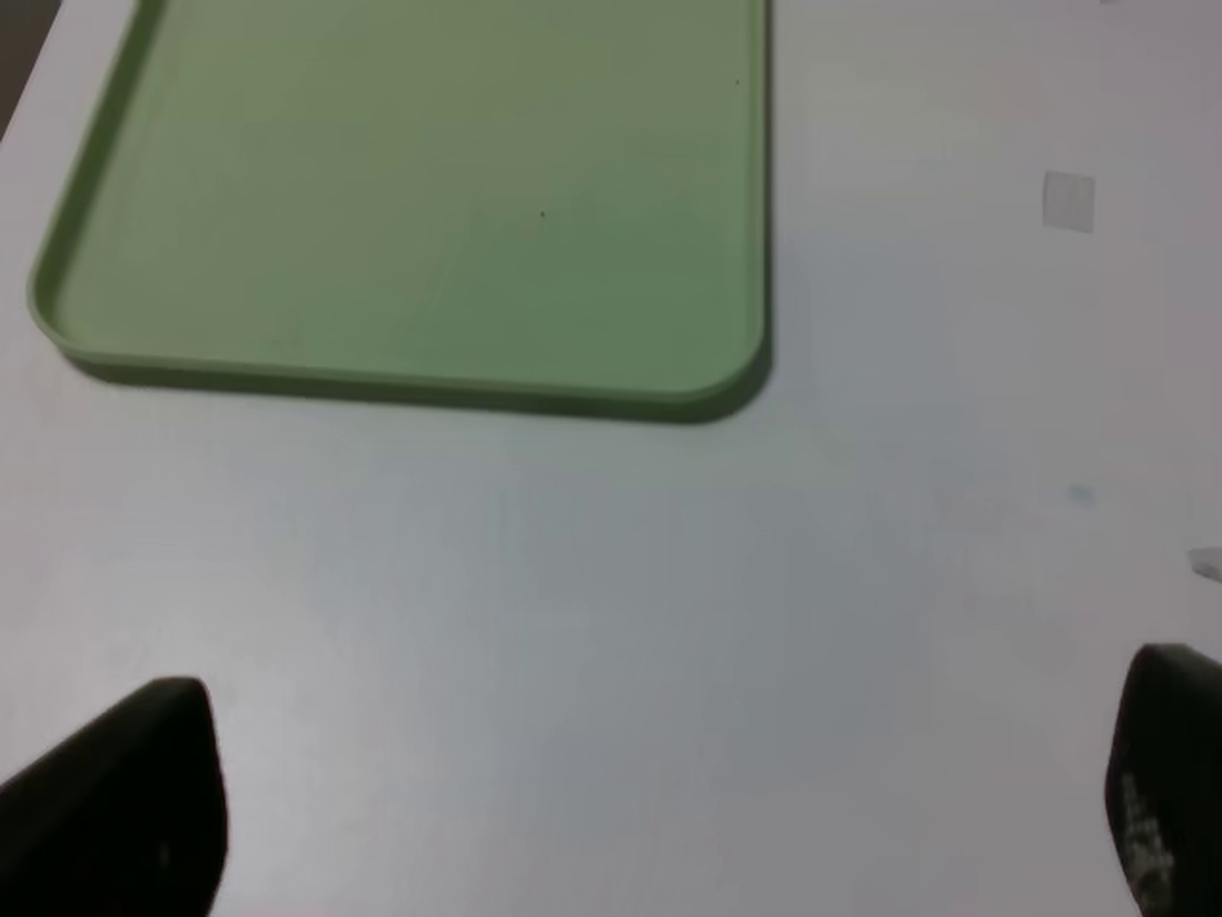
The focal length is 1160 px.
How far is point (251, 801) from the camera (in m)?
0.34
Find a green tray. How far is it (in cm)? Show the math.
Position in the image: (422, 190)
Edge pixels: (56, 211), (770, 211)
Span in pixels = 770 - 56 = 714 px
Actual span ≈ 27.1 cm
Depth = focal length * actual span / span in pixels = 1160 * 27.1 / 714 = 44.0 cm
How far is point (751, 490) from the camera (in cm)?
40.2
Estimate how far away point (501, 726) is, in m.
0.36
